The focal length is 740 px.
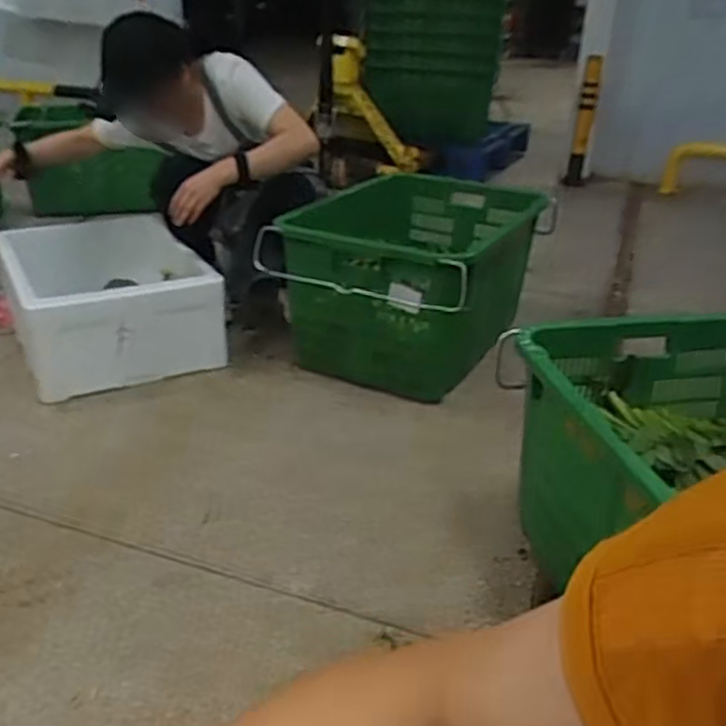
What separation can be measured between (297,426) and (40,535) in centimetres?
53.7

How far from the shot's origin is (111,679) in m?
0.973

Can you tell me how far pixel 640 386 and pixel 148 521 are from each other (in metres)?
0.862

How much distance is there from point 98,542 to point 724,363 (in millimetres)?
1079

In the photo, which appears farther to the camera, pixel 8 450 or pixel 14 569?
pixel 8 450

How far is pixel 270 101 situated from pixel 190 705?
1.343 m

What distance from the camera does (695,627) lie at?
0.231 meters

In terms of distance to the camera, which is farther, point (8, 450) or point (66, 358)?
point (66, 358)

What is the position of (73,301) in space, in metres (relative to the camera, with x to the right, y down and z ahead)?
(-0.586, -0.124, 1.494)

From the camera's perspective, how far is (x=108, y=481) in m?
1.351

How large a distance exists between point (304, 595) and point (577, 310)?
1.491 m

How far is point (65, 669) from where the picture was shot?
980 mm

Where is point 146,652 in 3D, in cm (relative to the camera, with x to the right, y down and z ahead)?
(-29.7, 39.7, 101.3)

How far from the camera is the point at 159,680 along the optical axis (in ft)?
3.202

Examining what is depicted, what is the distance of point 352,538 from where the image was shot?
1.246 m

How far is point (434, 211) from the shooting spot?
2058mm

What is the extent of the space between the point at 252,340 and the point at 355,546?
805 mm

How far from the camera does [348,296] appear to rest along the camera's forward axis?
59.64 inches

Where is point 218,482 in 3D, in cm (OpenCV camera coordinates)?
(-26.4, 21.8, 134.9)

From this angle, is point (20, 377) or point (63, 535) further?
point (20, 377)

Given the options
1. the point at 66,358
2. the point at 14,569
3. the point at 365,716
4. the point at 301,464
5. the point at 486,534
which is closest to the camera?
the point at 365,716

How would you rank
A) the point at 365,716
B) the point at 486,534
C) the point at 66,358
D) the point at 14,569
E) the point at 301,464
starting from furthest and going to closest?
the point at 66,358, the point at 301,464, the point at 486,534, the point at 14,569, the point at 365,716

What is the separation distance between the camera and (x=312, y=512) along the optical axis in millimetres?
1290
